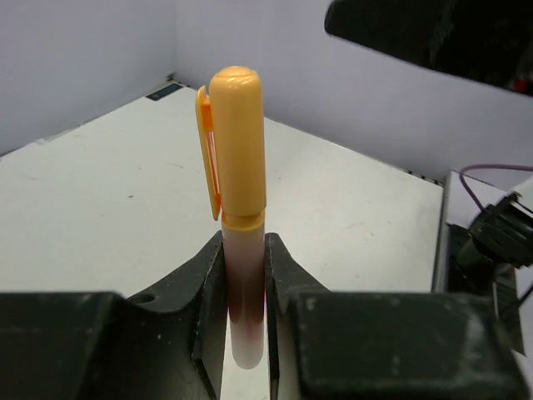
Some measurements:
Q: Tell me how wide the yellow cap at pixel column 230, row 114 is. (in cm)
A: Approx. 1.9 centimetres
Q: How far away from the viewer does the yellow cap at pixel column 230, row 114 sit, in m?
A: Approx. 0.085 metres
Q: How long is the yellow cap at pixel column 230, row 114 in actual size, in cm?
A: Approx. 4.5 centimetres
